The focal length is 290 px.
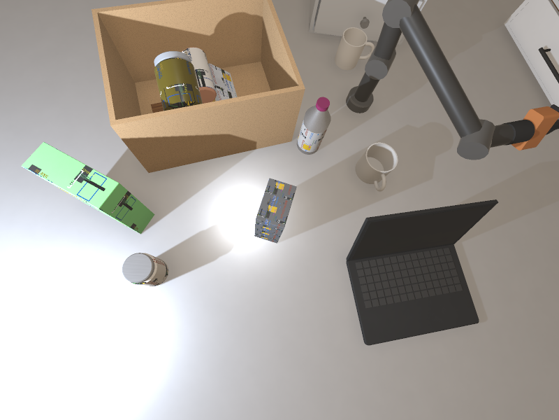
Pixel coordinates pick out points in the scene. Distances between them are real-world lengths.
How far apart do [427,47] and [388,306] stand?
1.911ft

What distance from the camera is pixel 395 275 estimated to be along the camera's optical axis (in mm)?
738

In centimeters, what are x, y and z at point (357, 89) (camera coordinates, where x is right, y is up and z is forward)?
(22.5, 34.6, 83.9)

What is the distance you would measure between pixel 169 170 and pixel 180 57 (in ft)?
0.927

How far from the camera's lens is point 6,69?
0.818 meters

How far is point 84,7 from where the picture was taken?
2.977ft

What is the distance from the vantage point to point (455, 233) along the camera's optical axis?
28.43 inches

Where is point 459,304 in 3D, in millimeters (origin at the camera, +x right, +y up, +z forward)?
(454, -237, 733)

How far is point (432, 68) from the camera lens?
605 millimetres

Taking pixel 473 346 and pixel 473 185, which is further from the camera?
pixel 473 185

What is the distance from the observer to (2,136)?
2.495 ft

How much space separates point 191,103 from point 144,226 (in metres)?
0.320

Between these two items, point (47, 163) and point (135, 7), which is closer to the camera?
point (47, 163)

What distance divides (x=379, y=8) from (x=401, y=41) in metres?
0.163

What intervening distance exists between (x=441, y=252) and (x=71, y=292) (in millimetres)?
914

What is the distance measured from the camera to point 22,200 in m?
0.717

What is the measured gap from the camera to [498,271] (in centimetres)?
78.1

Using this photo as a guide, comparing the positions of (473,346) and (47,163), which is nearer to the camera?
(47,163)

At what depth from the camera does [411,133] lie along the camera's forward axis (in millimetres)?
885

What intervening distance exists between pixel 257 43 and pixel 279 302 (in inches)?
28.34

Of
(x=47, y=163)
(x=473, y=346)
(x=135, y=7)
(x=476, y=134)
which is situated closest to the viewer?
(x=47, y=163)

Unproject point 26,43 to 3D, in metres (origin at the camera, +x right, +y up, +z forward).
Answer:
(-0.739, 0.488, 0.850)

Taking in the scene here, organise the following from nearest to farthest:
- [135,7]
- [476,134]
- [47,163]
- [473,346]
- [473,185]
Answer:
[47,163]
[476,134]
[135,7]
[473,346]
[473,185]
